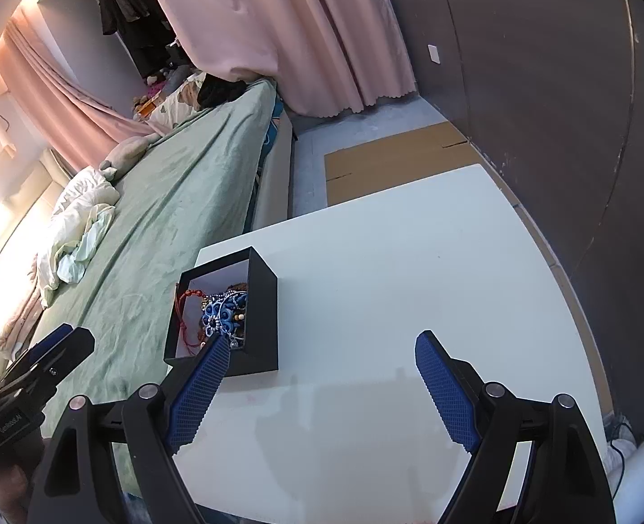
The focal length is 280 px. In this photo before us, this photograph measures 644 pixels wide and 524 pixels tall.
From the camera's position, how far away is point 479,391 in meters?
0.065

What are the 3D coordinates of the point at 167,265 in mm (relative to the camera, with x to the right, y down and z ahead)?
(-278, 6, 442)

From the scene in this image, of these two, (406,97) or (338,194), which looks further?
(406,97)

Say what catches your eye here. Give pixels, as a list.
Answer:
- red cord [190,309]

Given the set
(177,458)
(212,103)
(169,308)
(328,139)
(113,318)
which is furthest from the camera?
(328,139)

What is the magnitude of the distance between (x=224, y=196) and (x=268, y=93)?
893 mm

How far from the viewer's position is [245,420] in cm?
22.5

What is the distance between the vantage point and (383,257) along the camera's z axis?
283mm

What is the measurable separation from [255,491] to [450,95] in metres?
1.414

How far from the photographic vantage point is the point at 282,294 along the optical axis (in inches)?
12.03

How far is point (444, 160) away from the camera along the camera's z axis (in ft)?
3.292

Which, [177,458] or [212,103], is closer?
[177,458]

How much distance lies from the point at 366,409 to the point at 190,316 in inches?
8.44

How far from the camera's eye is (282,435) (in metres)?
0.206

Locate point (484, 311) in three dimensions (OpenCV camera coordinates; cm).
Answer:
(14.0, 4.2, 20.6)

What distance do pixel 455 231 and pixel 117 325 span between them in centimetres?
54.7

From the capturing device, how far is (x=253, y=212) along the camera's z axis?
2.480ft

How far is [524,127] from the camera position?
1.838 feet
